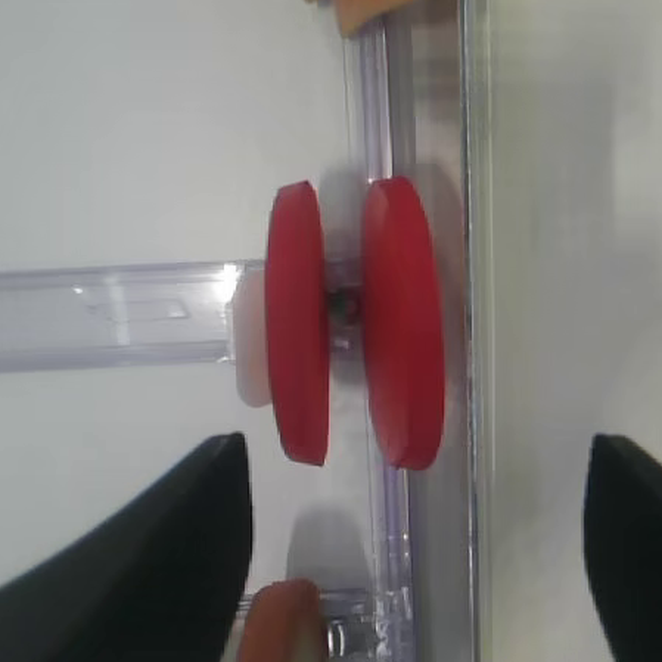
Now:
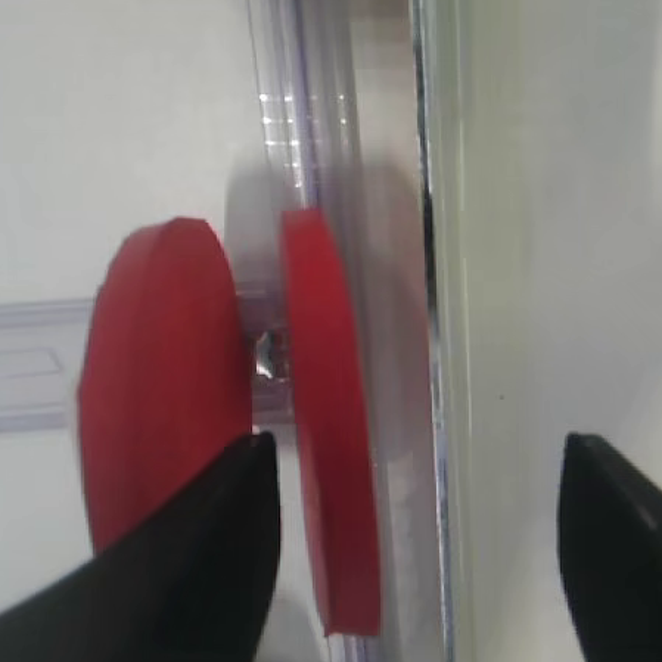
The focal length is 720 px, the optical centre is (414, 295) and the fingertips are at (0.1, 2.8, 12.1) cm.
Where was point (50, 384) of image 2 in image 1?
[182, 326]
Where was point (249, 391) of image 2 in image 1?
[328, 334]
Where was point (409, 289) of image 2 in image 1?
[449, 265]
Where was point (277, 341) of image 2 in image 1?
[350, 296]
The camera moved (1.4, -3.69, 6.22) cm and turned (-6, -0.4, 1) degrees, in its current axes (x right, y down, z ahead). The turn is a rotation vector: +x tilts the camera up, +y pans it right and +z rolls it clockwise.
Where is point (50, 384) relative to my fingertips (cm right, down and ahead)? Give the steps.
In image 1: (182, 326)
Lens distortion: small
Corrected for the turn = (182, 326) rotated by (6, 0.4, -1) degrees = (187, 255)
Shift in x = 187 − 50 = 137 px
Pixels from centre = 187 − 414 = -227 px
Depth = (focal length × move right − pixels from centre × move ahead) ÷ shift = (720 × 1.4 − (-227) × 6.22) ÷ 137 = (1008 − (-1411.94)) ÷ 137 = 2419.94 ÷ 137 = 17.7 cm
Right of the camera ≈ -8.8 cm
Down from the camera ≈ 2.1 cm
From the fingertips = (right, down, depth) − fingertips = (-8.8, 2.1, 17.7) − (0.1, 2.8, 12.1) = (-8.9, -0.7, 5.6) cm
Is that point where the fingertips would close? no
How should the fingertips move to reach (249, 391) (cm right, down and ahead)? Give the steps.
In image 1: (328, 334)
Lens distortion: small
Corrected for the turn = (328, 334) rotated by (6, 0.4, -1) degrees = (333, 260)
Shift in y = 260 − 391 = -131 px
Pixels from centre = 260 − 295 = -35 px
Depth = (focal length × move down − pixels from centre × move ahead) ÷ shift = (720 × (-3.69) − (-35) × 6.22) ÷ (-131) = (-2656.8 − (-217.7)) ÷ (-131) = -2439.1 ÷ (-131) = 18.6 cm
Right of the camera = (x − centre x) × depth ÷ focal length = (249 − 414) × 18.6 ÷ 720 = -4.3 cm
Down from the camera = (y − centre y) × depth ÷ focal length = (391 − 295) × 18.6 ÷ 720 = 2.5 cm
From the fingertips = (right, down, depth) − fingertips = (-4.3, 2.5, 18.6) − (0.1, 2.8, 12.1) = (-4.4, -0.3, 6.5) cm
Is that point where the fingertips would close? no
